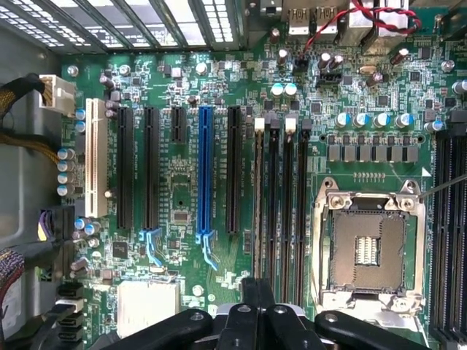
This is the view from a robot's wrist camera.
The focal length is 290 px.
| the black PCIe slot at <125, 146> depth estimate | 209 millimeters |
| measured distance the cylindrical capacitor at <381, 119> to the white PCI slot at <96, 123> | 199 millimeters |
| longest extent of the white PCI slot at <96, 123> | 85 millimeters |
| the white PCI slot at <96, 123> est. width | 15 millimeters |
